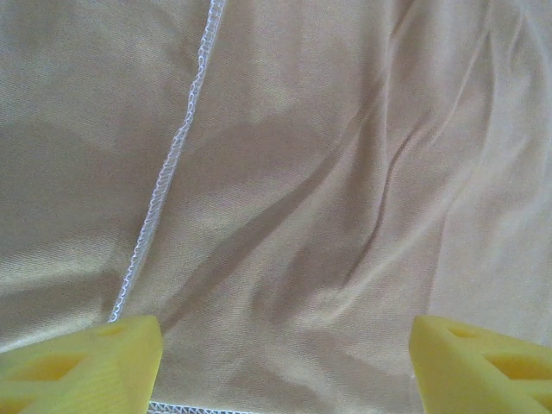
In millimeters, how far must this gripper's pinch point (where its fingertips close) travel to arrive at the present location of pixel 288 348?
47

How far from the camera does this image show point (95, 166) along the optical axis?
0.111 metres

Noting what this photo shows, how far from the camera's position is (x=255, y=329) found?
0.427 feet

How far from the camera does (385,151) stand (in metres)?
0.139

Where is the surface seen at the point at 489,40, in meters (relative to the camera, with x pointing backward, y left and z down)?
(-0.149, -0.093, -0.074)

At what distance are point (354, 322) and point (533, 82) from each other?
0.457ft

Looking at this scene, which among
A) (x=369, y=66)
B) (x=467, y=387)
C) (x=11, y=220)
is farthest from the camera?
(x=369, y=66)

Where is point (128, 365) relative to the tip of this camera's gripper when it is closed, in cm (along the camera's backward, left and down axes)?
(1.6, 3.6, 0.1)

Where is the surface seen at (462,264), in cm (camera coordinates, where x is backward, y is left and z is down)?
(-15.4, -8.4, 2.6)

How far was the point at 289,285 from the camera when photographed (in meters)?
0.132

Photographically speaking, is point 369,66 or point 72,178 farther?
point 369,66

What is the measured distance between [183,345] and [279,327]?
0.037m

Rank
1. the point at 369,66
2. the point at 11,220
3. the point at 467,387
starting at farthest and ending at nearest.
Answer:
the point at 369,66, the point at 11,220, the point at 467,387

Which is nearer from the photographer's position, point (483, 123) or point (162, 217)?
point (162, 217)

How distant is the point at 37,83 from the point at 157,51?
38mm

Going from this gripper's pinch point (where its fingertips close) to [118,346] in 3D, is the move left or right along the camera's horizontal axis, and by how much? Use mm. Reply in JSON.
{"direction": "left", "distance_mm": 36}

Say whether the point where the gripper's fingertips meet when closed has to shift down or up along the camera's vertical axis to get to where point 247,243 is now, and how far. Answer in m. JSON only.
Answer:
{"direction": "up", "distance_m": 0.022}

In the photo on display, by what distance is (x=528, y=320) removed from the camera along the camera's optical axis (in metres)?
0.168

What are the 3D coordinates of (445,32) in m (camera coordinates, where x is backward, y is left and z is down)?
(-0.143, -0.070, -0.075)

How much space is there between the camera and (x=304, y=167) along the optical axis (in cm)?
13.0

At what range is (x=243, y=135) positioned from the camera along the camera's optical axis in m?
0.123

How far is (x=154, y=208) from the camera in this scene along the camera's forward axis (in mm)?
117

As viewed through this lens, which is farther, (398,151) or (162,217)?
(398,151)

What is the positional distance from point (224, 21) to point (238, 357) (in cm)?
12.3

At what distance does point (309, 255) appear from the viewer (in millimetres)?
134

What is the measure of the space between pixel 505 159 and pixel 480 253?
45mm

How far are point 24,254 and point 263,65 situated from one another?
0.102 m
